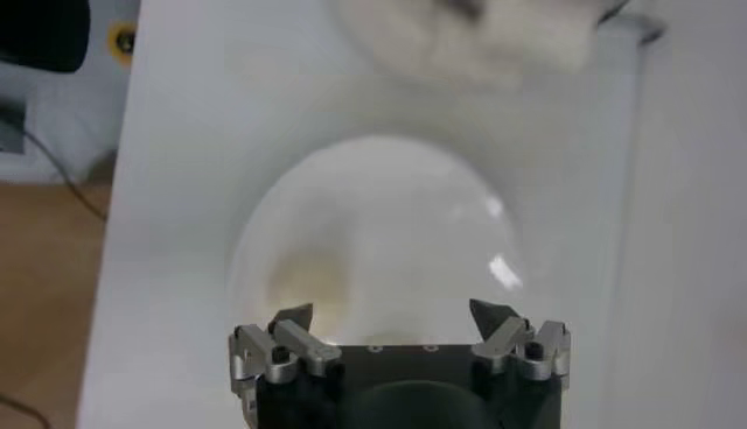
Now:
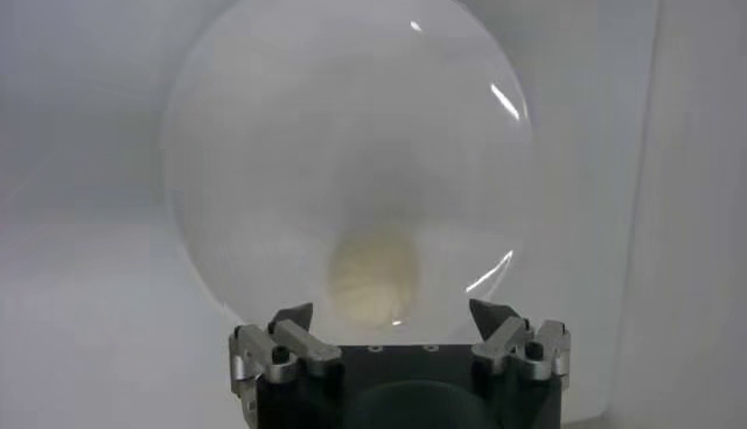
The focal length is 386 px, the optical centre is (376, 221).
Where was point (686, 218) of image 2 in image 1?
[656, 331]
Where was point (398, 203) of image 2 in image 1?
[407, 313]
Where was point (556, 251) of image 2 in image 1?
hidden
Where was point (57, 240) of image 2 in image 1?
[140, 341]
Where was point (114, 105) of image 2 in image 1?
[194, 237]
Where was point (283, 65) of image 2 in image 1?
[322, 207]
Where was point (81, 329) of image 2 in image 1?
[148, 413]
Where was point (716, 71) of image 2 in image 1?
[673, 210]
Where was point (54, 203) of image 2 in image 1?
[142, 312]
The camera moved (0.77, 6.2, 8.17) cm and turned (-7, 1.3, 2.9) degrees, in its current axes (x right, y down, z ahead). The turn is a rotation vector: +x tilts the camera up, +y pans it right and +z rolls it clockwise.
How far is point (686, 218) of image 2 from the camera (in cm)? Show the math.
In image 1: (656, 331)
Lens distortion: small
Without the rotation = (656, 331) rotated by (7, -1.3, -2.9) degrees = (640, 267)
Disparity in y = 267 - 218 = 49 px
Pixels from centre = 267 - 221 = 46 px
Depth = (focal length * move down - pixels from centre * move ahead) / disparity = (386 * 6.2 - 46 * 8.17) / 49 = (2393.2 - 375.82) / 49 = 2017.38 / 49 = 41.2 cm
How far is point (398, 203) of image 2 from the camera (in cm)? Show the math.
In image 1: (407, 313)
Lens distortion: small
Without the rotation = (407, 313) rotated by (7, -1.3, -2.9) degrees = (401, 263)
Disparity in y = 263 - 203 = 60 px
Pixels from centre = 263 - 221 = 42 px
Depth = (focal length * move down - pixels from centre * move ahead) / disparity = (386 * 6.2 - 42 * 8.17) / 60 = (2393.2 - 343.14) / 60 = 2050.06 / 60 = 34.2 cm
